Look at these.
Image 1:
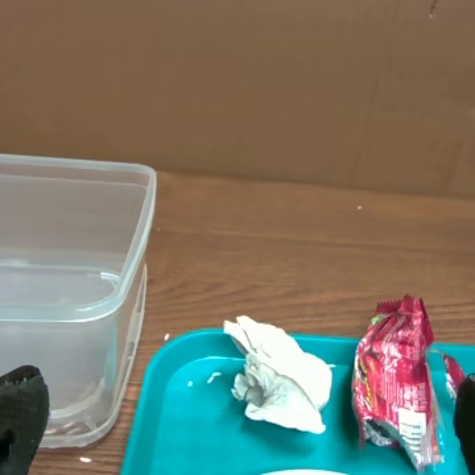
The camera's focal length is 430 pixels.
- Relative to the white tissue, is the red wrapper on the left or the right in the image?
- Right.
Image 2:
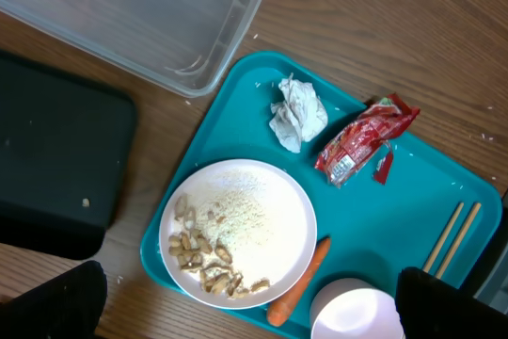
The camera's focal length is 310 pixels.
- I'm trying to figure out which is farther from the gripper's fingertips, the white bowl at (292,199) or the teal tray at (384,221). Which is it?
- The teal tray.
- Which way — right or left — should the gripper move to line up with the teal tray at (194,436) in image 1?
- Left.
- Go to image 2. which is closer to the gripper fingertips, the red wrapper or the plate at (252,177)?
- The plate.
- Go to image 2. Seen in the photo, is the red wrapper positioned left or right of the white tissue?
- Right.
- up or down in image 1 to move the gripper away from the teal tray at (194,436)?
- Up.
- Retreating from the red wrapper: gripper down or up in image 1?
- Up.
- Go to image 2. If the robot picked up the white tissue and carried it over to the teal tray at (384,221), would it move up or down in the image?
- Down.
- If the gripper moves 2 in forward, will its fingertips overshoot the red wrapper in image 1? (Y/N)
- N.
